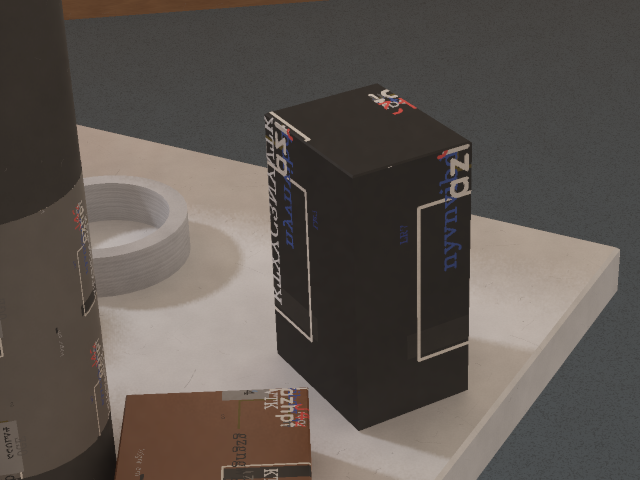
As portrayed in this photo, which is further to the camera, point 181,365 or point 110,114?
point 110,114

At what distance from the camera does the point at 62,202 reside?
593mm

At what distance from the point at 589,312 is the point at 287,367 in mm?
175

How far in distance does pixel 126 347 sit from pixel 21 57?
0.850 feet

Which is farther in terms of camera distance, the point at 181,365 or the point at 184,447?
the point at 181,365

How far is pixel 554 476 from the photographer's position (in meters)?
2.107

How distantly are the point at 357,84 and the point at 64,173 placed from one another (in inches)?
106.16

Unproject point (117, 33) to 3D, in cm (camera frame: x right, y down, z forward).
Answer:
(-46.0, -46.9, 355.8)

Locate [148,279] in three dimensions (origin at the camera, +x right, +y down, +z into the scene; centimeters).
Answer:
(-9.1, 2.1, 83.3)

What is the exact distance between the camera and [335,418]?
0.726 metres

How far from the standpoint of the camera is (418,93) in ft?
10.549

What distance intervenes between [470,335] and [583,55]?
8.728 feet

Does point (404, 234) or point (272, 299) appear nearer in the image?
point (404, 234)

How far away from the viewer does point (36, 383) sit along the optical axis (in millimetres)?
613

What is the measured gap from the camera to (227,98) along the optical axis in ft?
10.578

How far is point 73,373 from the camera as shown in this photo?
0.625 meters

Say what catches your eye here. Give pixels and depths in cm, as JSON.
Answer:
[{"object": "box", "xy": [370, 251], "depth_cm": 67.4}]

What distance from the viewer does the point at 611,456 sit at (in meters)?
2.141
